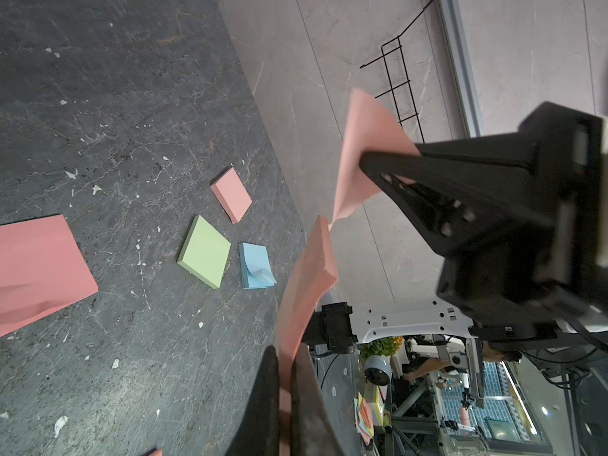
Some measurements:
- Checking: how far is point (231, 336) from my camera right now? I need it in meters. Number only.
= 0.391
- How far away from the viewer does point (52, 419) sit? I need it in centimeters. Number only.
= 19.1
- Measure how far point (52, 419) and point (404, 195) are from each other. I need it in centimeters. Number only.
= 30.3
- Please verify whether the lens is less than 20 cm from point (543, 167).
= Yes.
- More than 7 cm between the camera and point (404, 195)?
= Yes.
